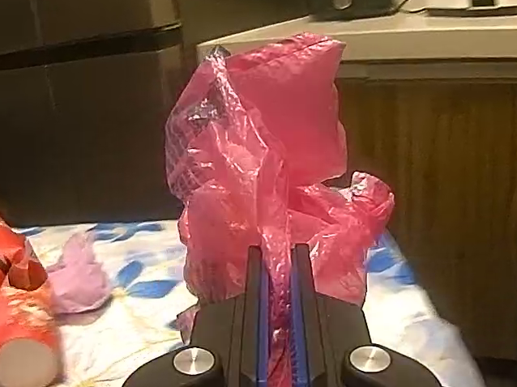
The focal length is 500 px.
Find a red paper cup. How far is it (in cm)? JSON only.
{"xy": [20, 338], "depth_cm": 28.8}
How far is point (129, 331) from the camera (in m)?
0.368
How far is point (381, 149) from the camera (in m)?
0.926
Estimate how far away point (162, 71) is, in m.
0.935
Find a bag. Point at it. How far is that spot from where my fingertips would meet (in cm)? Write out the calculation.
Where the fingertips would meet: at (280, 280), depth ≈ 12.9 cm
Bag: at (254, 133), depth ≈ 13.3 cm
Ahead = object depth − fingertip depth = 13.3 − 12.9 = 0.4 cm
Right of the fingertips ≈ -0.7 cm
Down from the fingertips ≈ -3.9 cm
Total distance = √(ahead² + right² + down²) = √(0.4² + (-0.7)² + (-3.9)²) = 4.0 cm
